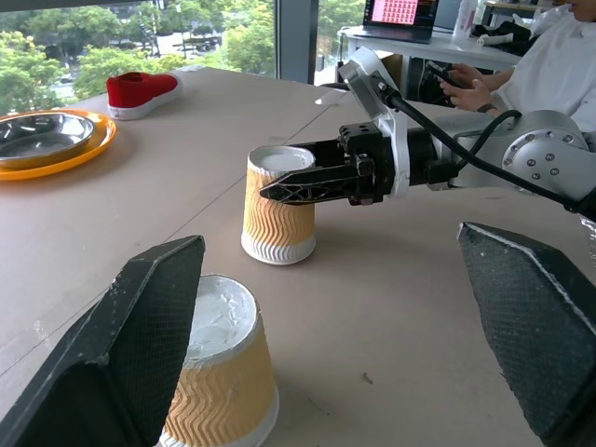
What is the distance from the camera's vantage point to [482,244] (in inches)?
3.40

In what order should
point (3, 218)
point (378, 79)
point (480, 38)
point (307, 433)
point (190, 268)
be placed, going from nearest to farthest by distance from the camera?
point (190, 268), point (307, 433), point (378, 79), point (3, 218), point (480, 38)

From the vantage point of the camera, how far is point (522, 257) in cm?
7.0

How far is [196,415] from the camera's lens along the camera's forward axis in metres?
0.17

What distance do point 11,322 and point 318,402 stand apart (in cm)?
22.4

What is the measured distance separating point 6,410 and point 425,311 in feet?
0.92

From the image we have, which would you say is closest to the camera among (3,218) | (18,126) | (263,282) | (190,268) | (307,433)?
(190,268)

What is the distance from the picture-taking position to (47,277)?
296 mm

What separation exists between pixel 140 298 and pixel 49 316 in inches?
10.19

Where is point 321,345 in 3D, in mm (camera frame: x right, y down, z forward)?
(15, 85, 256)

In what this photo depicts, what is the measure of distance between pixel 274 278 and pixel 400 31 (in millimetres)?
1130

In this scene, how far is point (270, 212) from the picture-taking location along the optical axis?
0.30m

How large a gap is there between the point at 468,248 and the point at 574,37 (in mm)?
1002

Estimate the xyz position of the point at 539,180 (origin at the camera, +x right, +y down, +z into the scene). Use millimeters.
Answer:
(177, -32, 268)

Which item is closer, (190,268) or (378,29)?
(190,268)

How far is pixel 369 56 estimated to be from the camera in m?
0.26

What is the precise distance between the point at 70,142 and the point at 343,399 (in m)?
0.46

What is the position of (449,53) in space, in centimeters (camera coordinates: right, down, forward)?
(42.0, -47.7, 102.3)

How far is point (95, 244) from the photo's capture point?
0.33 meters

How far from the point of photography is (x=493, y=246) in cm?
8.1

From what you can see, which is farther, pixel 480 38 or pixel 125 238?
pixel 480 38

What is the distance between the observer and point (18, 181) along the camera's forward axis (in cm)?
41.4

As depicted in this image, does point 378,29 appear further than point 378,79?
Yes
